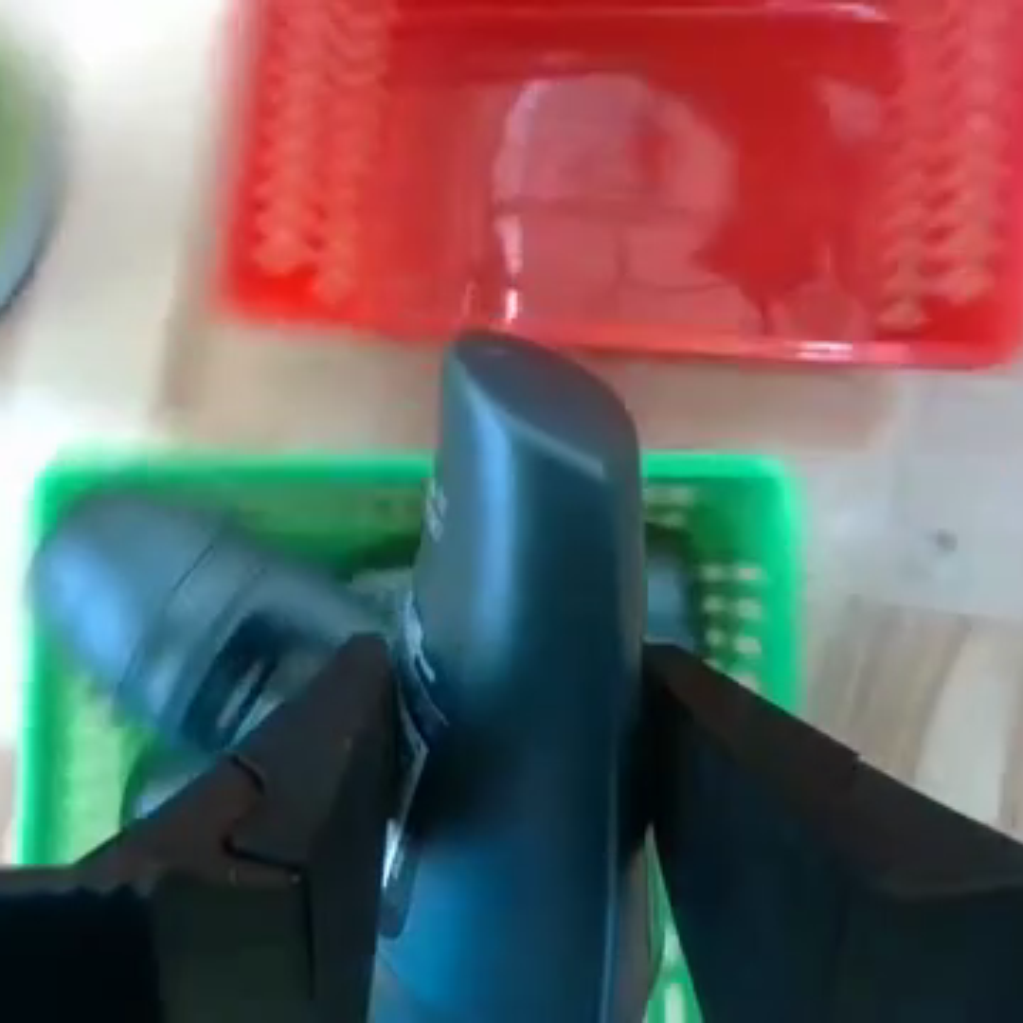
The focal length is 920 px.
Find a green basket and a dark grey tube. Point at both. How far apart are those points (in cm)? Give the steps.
Green basket: at (720, 581), depth: about 18.2 cm
Dark grey tube: at (527, 615), depth: about 8.6 cm
Gap in the image plane: about 4.9 cm
Depth gap = 18.2 - 8.6 = 9.6 cm
Total distance = sqrt(gap in the image plane^2 + depth gap^2) = sqrt(4.9^2 + 9.6^2) = 10.8 cm
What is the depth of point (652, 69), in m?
0.227
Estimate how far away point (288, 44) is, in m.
0.199
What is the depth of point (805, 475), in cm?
21.6
